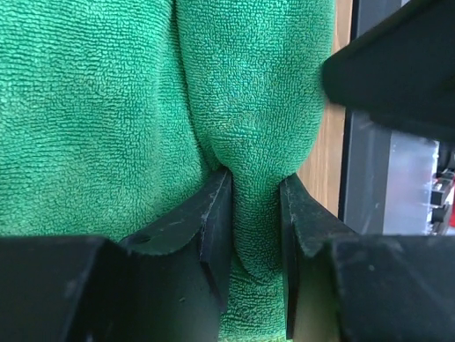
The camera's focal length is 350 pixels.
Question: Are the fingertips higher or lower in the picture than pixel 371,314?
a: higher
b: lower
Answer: a

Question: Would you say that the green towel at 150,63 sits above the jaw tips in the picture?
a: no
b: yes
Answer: b

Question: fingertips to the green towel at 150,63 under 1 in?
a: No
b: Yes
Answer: a

